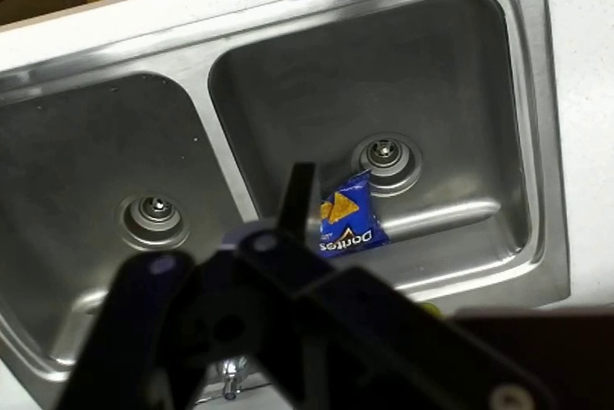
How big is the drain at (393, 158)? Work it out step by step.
Real size ≈ 8.1 cm
Opposite edges: (370, 174), (415, 145)
Size in the image = √((415 − 370)² + (174 − 145)²) = 54 px
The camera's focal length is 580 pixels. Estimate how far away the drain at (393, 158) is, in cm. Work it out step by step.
Depth = focal length × real size / size in the image = 580 × 8.1 / 54 = 87.0 cm
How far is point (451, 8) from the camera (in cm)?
76.8
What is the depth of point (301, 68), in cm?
79.6
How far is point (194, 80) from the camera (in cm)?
64.4
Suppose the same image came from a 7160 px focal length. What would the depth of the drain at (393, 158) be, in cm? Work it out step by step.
Depth = focal length × real size / size in the image = 7160 × 8.1 / 54 = 1074.0 cm
